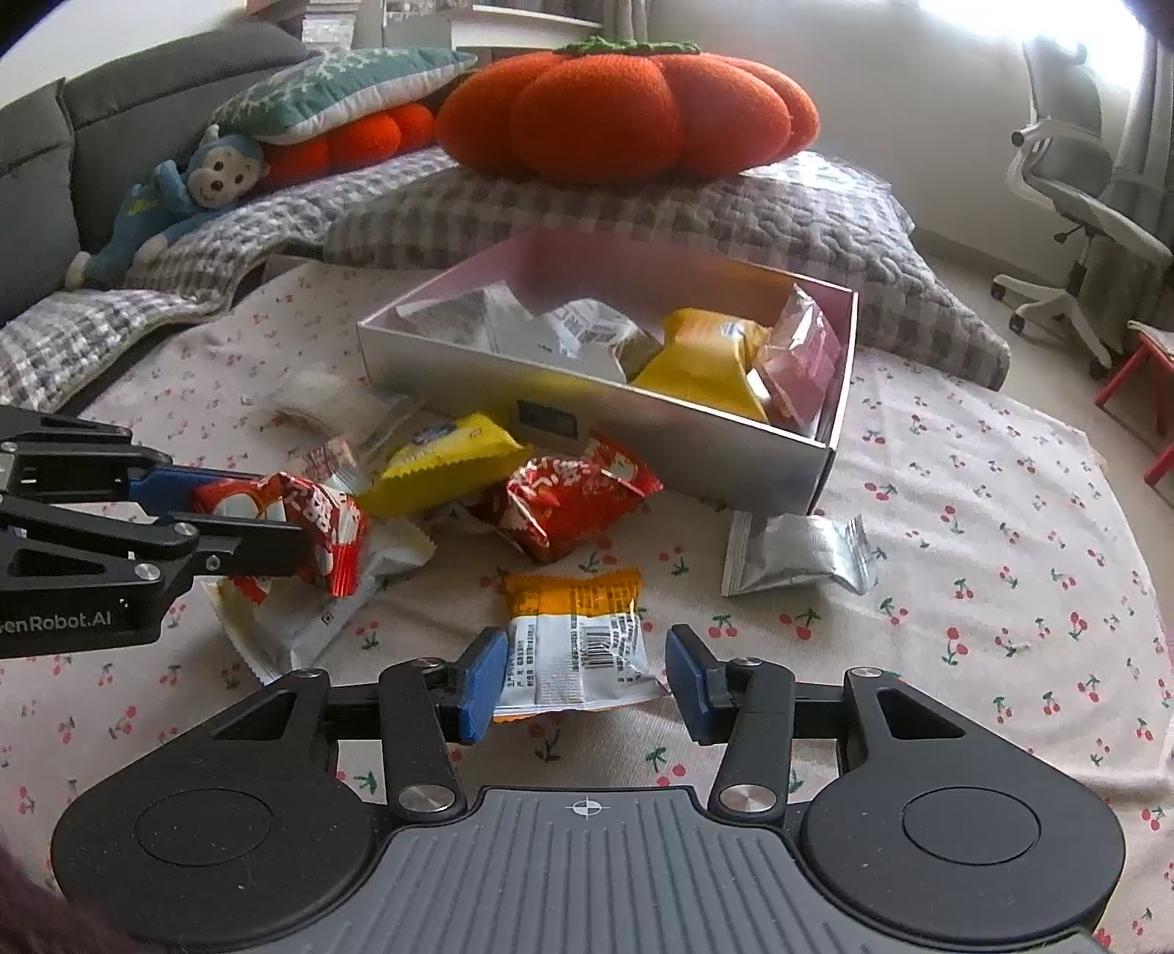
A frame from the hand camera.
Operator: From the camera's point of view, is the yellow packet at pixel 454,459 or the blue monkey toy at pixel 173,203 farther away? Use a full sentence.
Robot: Between the blue monkey toy at pixel 173,203 and the yellow packet at pixel 454,459, the greater distance from the camera belongs to the blue monkey toy.
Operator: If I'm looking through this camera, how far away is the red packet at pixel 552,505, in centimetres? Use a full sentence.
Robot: From the lens, the red packet at pixel 552,505 is about 20.3 centimetres away.
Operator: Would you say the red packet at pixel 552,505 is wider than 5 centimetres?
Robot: No.
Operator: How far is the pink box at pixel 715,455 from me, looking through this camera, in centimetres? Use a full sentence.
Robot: In this image, the depth of the pink box at pixel 715,455 is roughly 22.1 centimetres.
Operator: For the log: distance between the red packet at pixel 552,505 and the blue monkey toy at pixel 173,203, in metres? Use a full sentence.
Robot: The segment joining the red packet at pixel 552,505 and the blue monkey toy at pixel 173,203 has a length of 0.721 metres.
